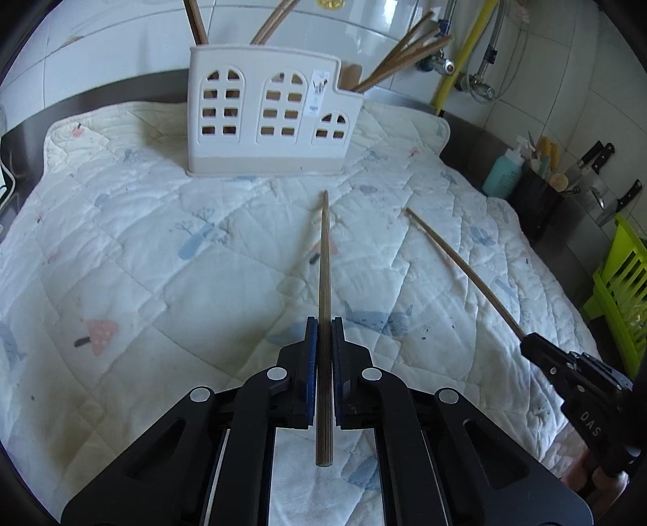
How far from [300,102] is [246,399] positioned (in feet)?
0.82

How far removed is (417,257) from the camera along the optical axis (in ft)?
0.72

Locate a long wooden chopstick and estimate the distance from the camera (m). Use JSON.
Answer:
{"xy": [324, 267], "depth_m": 0.163}

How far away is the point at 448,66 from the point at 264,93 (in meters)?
0.34

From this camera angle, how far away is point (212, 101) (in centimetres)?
18.4

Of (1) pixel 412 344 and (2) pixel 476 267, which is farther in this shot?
(2) pixel 476 267

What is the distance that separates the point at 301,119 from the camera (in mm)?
230

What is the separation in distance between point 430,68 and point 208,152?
42.3 centimetres

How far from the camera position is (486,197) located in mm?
374

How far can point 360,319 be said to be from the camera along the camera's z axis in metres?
0.16

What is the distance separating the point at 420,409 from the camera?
0.06 meters

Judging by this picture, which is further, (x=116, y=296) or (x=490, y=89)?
(x=490, y=89)

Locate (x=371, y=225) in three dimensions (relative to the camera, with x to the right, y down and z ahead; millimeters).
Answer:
(43, -34, 235)

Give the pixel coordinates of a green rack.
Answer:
(623, 279)

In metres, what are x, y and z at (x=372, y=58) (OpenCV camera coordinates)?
(0.082, -0.359, 0.326)

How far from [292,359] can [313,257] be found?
0.11 m

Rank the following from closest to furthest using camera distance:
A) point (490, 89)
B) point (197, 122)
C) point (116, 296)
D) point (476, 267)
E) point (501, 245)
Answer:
point (116, 296) → point (197, 122) → point (476, 267) → point (501, 245) → point (490, 89)

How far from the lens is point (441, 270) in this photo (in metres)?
0.21

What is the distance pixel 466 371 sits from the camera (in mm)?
144

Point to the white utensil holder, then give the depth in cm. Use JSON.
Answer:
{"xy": [267, 117], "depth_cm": 21.6}
